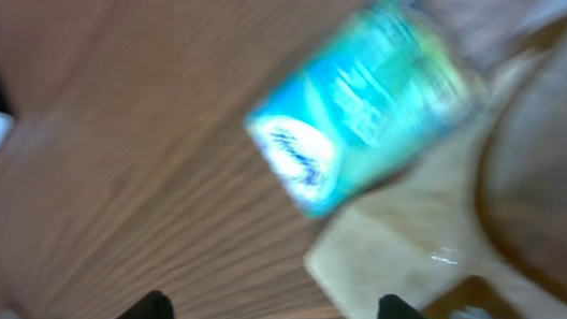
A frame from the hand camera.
The true width of the blue-teal glossy packet is 5 cm.
The maximum extent of the blue-teal glossy packet is roughly 8 cm.
